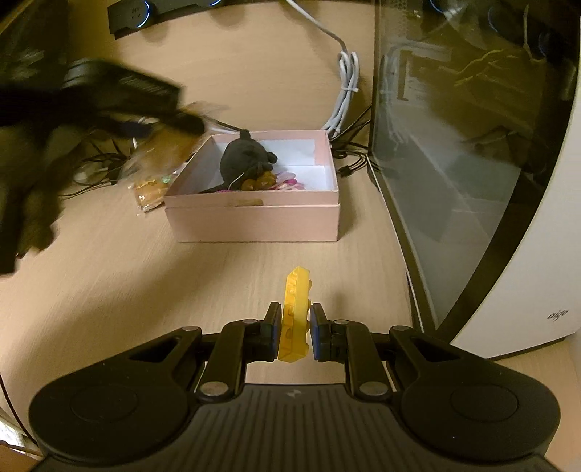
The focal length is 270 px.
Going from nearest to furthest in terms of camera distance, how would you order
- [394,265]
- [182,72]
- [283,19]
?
[394,265] < [283,19] < [182,72]

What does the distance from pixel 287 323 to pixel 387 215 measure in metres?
0.280

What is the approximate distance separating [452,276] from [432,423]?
0.487 feet

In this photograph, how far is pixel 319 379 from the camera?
204 mm

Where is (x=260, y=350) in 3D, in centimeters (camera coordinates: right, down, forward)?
(-1.2, 3.8, 9.1)

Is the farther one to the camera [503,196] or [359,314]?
[359,314]

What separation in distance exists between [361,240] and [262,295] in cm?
13.7

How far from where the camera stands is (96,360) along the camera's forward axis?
0.207m

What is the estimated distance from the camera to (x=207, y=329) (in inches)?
9.46

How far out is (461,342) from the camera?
0.150m

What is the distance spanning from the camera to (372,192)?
0.398 meters

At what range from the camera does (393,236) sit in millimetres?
325

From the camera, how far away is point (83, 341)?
0.221 meters

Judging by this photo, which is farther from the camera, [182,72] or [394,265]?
[182,72]

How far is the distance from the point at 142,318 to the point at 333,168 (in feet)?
0.909

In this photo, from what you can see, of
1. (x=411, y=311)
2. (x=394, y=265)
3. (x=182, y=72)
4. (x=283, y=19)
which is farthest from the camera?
(x=182, y=72)

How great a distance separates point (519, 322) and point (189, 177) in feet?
1.294

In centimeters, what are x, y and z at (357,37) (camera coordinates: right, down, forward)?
(10.9, -35.7, 35.8)

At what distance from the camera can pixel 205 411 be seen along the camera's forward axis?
4.9cm

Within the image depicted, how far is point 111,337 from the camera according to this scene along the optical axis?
22.9cm

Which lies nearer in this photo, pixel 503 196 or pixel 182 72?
pixel 503 196

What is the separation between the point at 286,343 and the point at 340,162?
0.413m

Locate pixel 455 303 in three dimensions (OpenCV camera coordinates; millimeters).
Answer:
(106, 39, 154)
